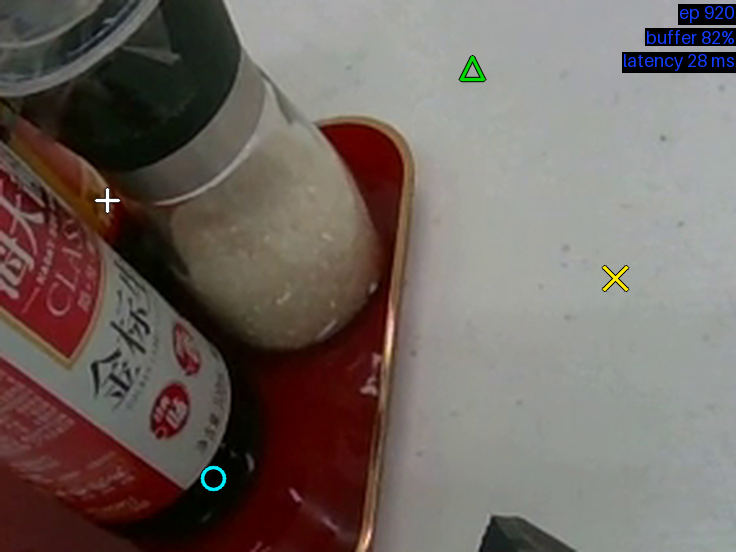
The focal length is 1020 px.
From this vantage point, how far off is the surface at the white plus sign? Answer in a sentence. The camera is 12.2 inches from the surface at the white plus sign.
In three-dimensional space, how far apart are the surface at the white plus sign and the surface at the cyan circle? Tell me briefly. Roughly 3.6 inches.
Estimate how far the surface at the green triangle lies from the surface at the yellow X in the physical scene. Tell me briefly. Around 3.9 inches.
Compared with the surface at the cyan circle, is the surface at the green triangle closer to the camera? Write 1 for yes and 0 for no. 0
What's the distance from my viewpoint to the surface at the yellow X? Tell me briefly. Approximately 11.7 inches.
